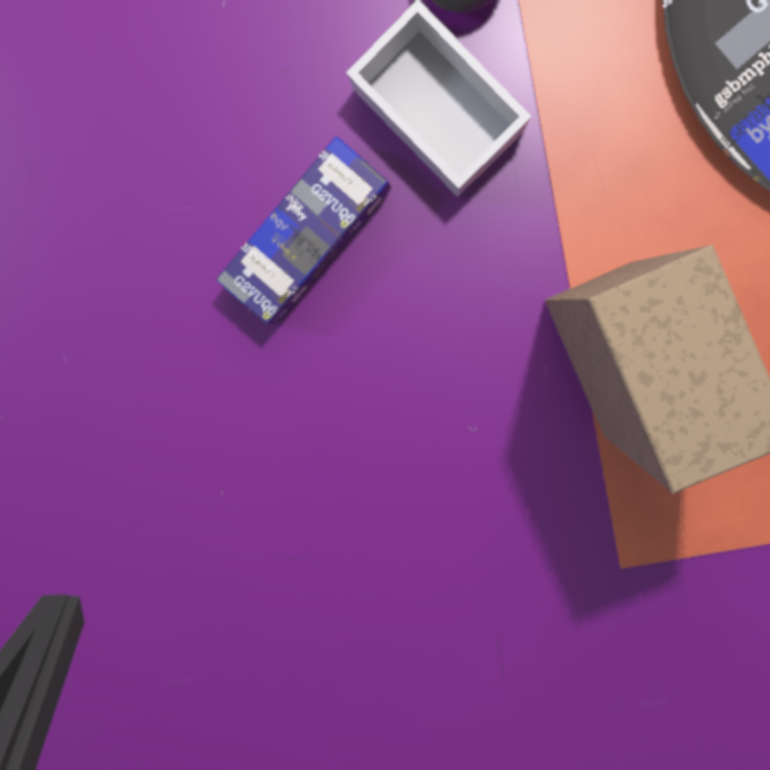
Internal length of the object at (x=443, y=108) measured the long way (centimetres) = 6.0
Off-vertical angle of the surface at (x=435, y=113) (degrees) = 90
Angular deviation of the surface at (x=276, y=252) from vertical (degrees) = 90
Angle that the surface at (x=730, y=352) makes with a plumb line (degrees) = 90
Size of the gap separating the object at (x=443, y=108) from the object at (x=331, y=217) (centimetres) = 1.8
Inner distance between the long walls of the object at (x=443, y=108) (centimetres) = 3.5
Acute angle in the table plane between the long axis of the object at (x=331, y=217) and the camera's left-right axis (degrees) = 49
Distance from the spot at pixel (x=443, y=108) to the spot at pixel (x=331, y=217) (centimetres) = 7.2
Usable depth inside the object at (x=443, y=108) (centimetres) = 3.0
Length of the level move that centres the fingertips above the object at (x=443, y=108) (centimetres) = 12.3
